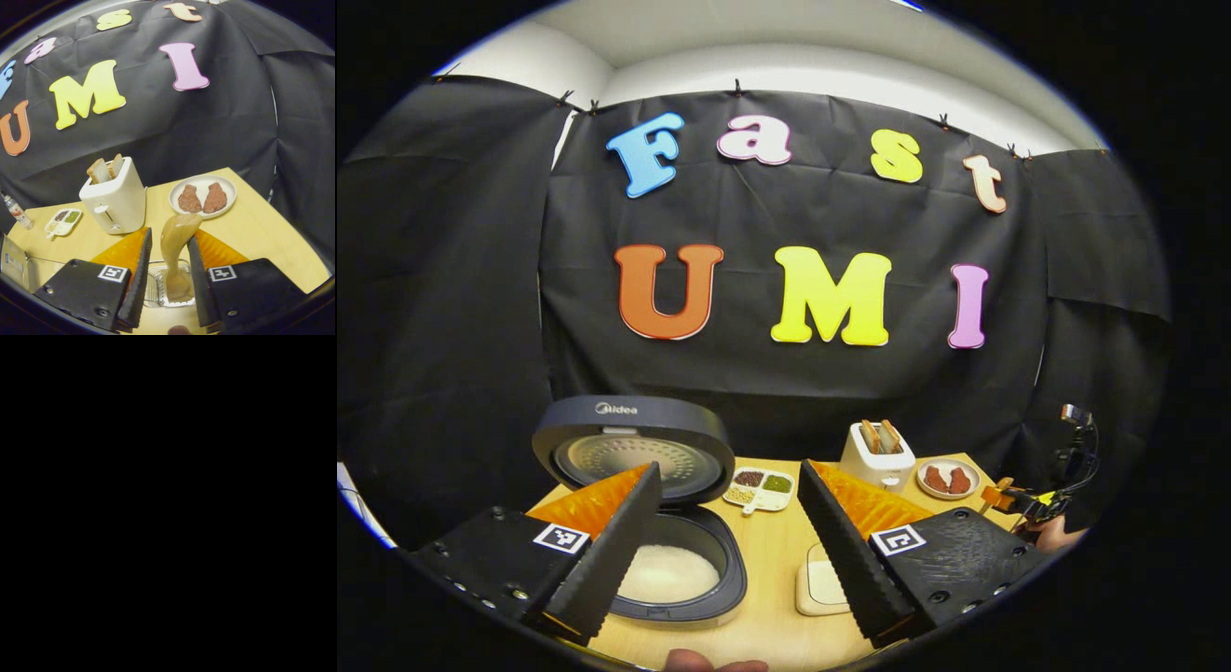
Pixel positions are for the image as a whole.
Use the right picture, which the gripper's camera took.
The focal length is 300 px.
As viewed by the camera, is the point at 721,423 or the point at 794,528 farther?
the point at 794,528

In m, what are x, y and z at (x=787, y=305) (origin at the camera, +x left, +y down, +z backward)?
(-0.010, -0.097, -0.834)

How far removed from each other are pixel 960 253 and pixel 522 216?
4.346 feet

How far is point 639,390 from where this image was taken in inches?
31.06

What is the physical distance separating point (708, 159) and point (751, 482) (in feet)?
3.401

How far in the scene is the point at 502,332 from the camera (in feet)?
1.789

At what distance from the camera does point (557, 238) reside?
0.675 metres

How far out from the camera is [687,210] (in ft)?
2.536

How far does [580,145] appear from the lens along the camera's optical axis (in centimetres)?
64.0

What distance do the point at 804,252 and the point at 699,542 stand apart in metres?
0.801

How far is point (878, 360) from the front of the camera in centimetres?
84.8

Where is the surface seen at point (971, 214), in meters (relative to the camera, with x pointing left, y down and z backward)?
(-0.610, -0.427, -0.728)

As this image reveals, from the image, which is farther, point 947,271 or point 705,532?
point 947,271

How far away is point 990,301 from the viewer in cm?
78.1

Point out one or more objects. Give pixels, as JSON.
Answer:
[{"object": "rice cooker", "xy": [685, 584]}, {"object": "cream rice container", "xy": [820, 588]}]

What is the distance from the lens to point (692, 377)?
0.815 metres

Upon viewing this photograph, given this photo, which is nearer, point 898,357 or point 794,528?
point 794,528

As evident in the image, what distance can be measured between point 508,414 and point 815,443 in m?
0.942
